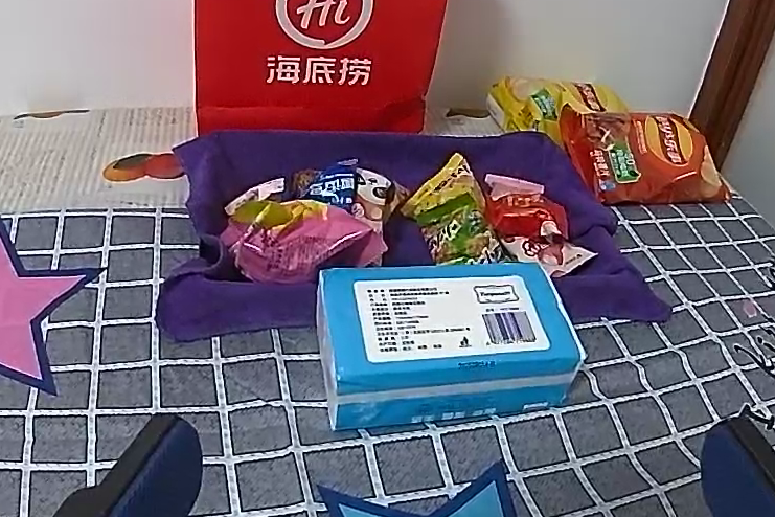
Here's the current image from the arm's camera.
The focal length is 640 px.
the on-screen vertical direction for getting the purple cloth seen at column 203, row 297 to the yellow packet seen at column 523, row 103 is up
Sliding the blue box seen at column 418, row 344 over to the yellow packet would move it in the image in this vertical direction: up.
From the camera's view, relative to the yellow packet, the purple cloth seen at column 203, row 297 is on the left.
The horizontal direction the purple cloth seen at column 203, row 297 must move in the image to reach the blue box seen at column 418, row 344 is right.
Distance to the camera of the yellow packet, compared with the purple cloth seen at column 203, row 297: farther.
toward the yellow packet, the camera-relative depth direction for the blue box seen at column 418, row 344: farther
